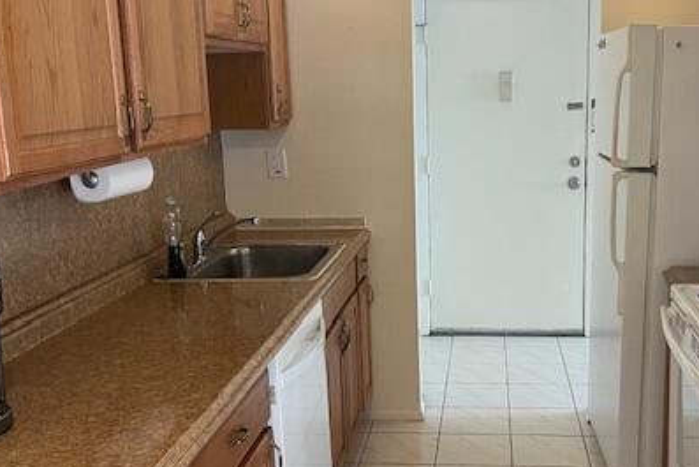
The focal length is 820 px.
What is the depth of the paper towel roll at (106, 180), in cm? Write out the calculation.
Edges: (71, 191), (154, 171)
Physical span: about 21.5 cm
Apparent span = sqrt((154 - 71)^2 + (191 - 171)^2) = 85 px
Distance from the camera = focal length * physical span / apparent span = 820 * 21.5 / 85 = 207.4 cm
